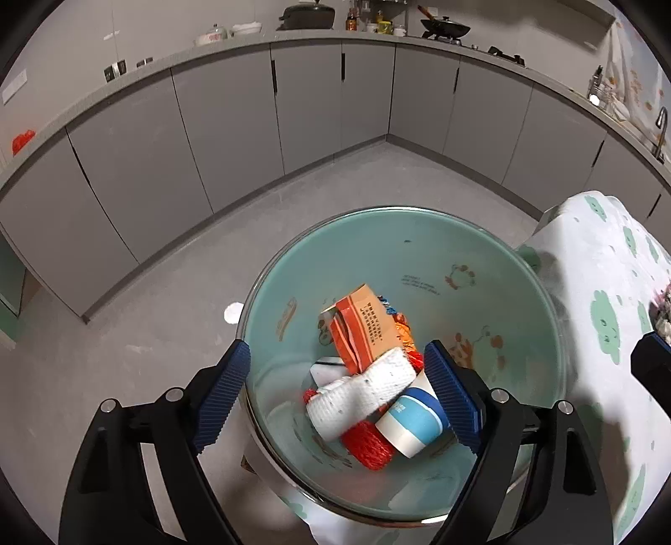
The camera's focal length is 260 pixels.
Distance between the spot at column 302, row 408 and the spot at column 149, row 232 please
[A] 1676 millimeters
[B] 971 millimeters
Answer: B
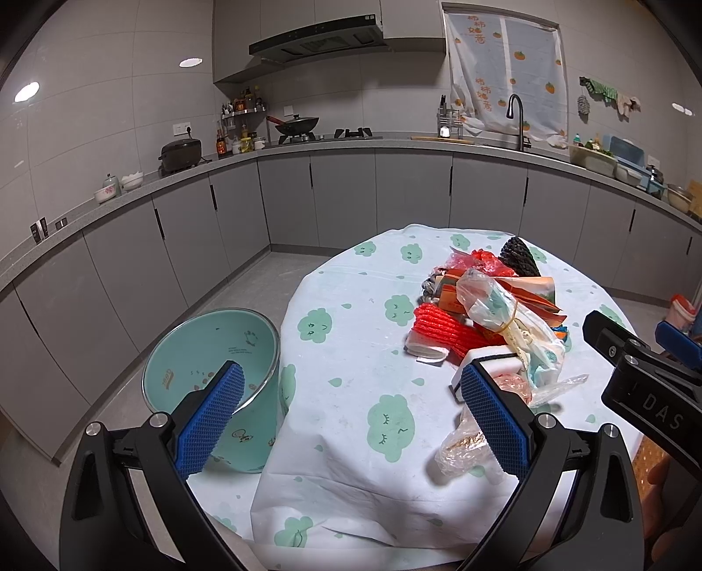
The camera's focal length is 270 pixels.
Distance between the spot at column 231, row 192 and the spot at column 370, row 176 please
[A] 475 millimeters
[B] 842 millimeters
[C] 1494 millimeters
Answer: B
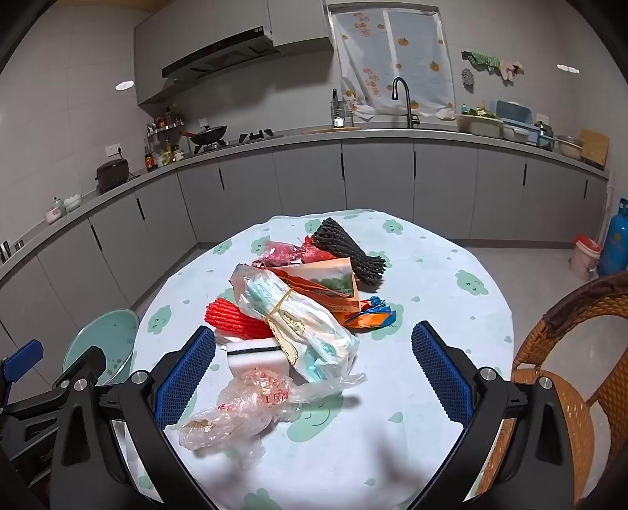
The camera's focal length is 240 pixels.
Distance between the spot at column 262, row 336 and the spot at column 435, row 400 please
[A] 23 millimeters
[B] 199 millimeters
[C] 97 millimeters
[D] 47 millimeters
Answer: B
